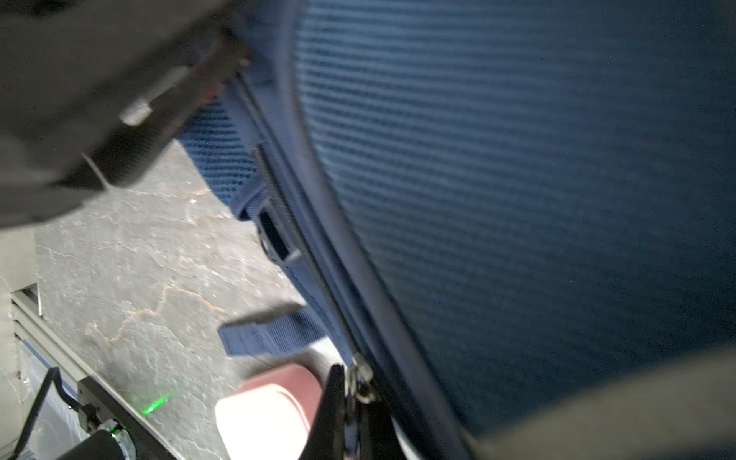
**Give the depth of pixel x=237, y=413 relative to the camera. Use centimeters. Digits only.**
18.3

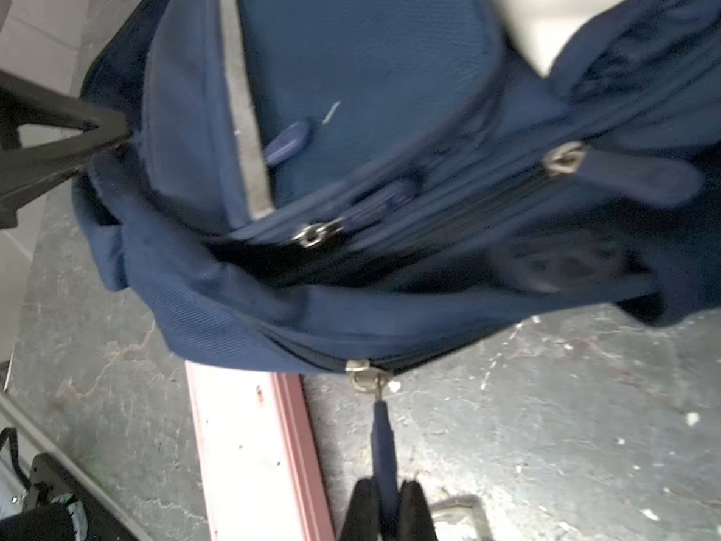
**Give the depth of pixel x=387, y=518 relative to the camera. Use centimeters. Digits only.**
7.8

